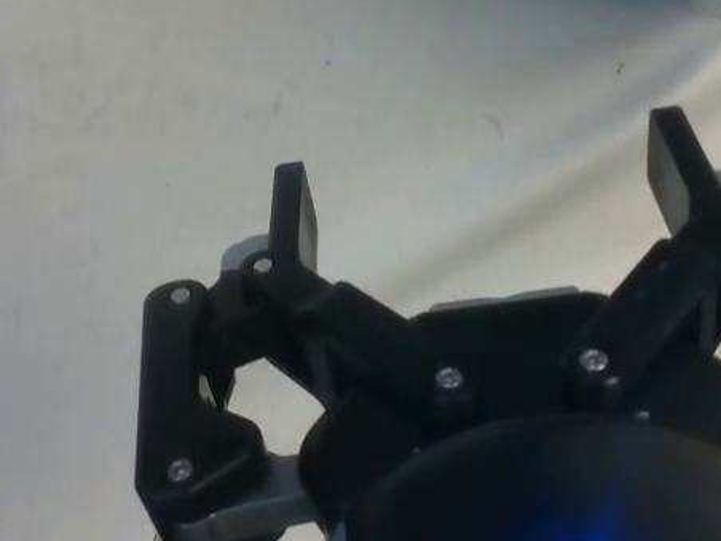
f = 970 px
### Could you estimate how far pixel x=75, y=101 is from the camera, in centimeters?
Close to 51.5 centimeters.

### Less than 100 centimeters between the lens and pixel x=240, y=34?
Yes

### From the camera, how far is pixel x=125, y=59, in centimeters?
51.0 centimeters.

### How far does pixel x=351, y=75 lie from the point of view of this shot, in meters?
That's 0.538 meters.

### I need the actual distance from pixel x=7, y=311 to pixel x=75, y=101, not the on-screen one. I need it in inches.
It comes to 5.3 inches.

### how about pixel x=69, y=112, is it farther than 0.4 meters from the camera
Yes

